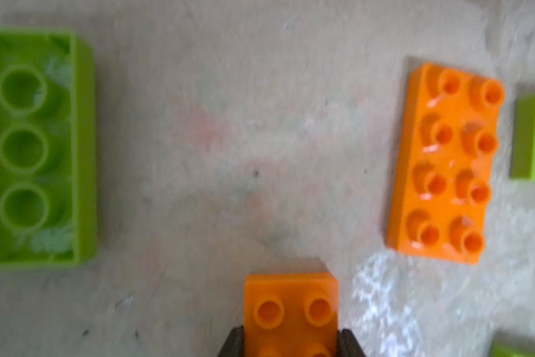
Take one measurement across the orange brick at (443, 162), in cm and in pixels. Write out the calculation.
Physical span ~ 3.3 cm
Opposite edges: (399, 156), (490, 169)
Span in pixels = sqrt((490 - 399)**2 + (169 - 156)**2) = 92 px
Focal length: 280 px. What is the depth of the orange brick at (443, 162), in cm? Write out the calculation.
Depth = focal length * physical span / span in pixels = 280 * 3.3 / 92 = 10.0 cm
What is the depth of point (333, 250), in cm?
10.4
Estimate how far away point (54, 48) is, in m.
0.08
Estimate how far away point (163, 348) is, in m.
0.10
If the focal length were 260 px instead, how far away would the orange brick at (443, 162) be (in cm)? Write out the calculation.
Depth = focal length * physical span / span in pixels = 260 * 3.3 / 92 = 9.3 cm
